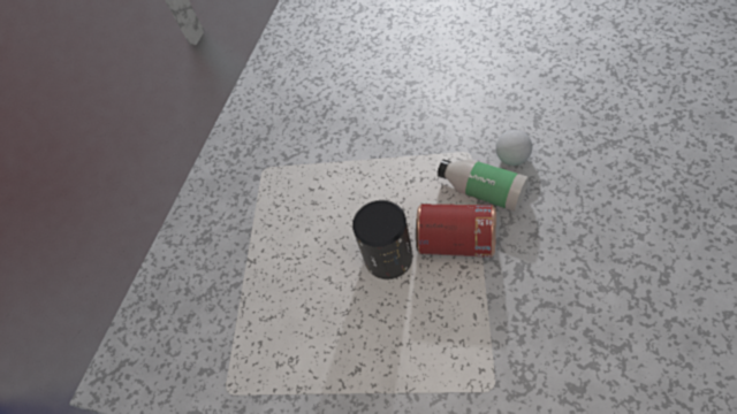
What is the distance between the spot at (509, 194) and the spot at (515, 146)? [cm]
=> 8.7 centimeters.
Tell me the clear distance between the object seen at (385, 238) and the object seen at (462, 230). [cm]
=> 0.7 centimeters.
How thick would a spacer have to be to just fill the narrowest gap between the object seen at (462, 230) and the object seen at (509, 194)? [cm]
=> 2.0 centimeters.
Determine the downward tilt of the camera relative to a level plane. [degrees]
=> 56°.
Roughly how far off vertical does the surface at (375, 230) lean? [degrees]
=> 90°.
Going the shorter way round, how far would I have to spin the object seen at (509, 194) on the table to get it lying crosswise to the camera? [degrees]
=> 29°.
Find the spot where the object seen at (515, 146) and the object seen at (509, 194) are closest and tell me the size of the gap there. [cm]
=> 2.4 centimeters.
